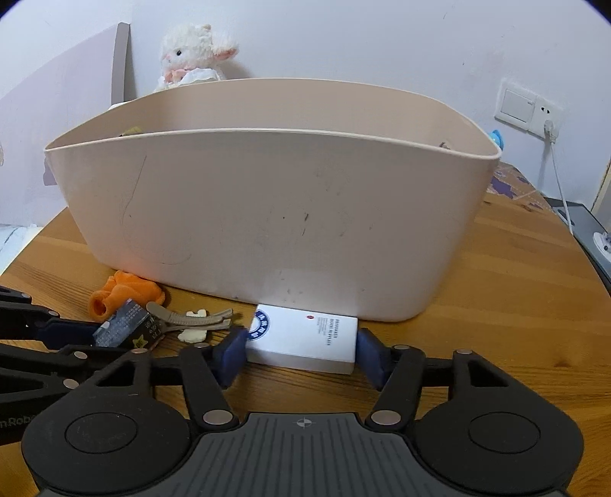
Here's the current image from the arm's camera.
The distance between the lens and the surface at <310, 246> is 12.9cm.
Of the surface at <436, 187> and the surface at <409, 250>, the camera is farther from the surface at <409, 250>.
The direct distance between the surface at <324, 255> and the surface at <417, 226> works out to 4.4cm.
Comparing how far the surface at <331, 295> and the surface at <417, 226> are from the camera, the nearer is the surface at <417, 226>.
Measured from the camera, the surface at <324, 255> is 13.2cm away.
